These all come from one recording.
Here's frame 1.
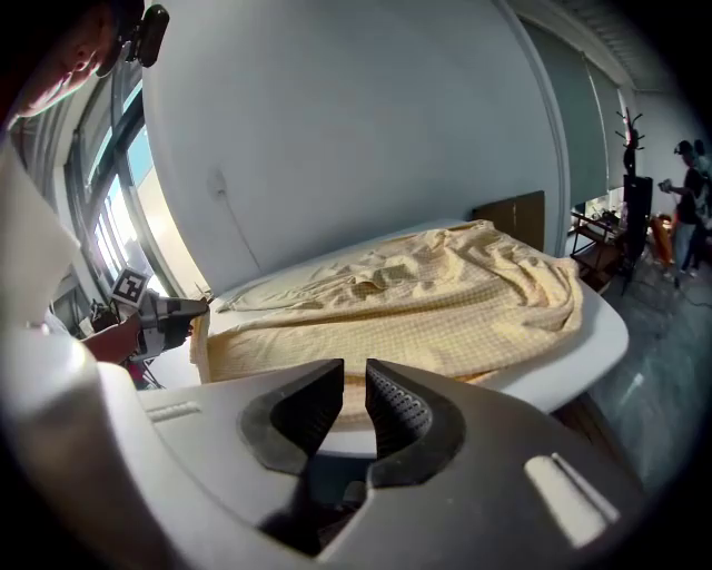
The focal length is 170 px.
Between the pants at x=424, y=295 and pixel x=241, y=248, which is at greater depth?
pixel x=241, y=248

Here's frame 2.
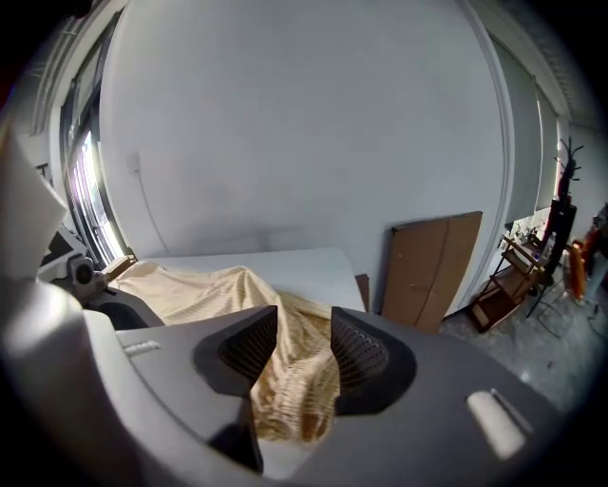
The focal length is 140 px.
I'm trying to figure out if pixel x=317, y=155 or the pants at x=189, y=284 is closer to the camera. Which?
the pants at x=189, y=284

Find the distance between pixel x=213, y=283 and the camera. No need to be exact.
12 inches

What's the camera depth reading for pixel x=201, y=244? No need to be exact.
22 inches

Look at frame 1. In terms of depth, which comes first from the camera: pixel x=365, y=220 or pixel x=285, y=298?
pixel x=285, y=298

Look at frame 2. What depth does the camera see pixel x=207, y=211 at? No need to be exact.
20 inches

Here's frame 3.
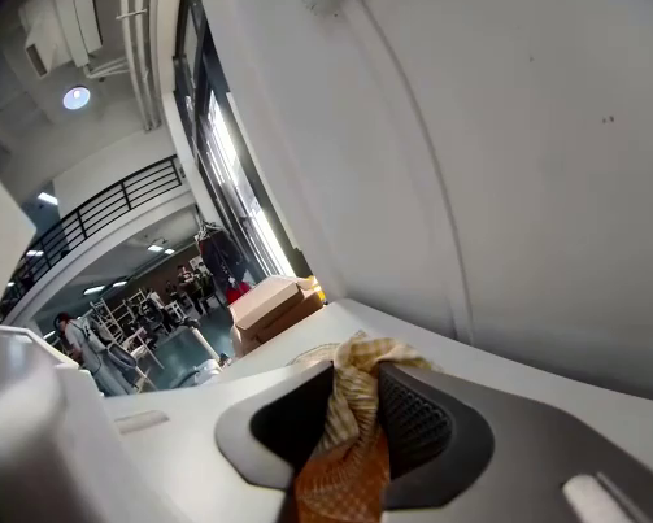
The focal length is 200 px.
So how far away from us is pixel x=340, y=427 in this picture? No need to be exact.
3 inches

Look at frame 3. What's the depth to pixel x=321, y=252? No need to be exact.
17 inches

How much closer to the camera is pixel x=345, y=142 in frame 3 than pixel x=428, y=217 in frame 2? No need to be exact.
9 inches

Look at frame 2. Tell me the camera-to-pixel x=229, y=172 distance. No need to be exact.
17 inches

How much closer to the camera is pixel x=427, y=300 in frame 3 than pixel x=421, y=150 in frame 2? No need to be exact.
5 inches

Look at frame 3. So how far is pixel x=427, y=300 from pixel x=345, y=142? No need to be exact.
10 inches

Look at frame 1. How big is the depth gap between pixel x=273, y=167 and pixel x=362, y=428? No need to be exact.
19 inches

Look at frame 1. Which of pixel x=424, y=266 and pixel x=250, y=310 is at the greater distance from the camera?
pixel x=250, y=310

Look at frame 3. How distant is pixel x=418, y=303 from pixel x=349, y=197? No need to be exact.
8 inches

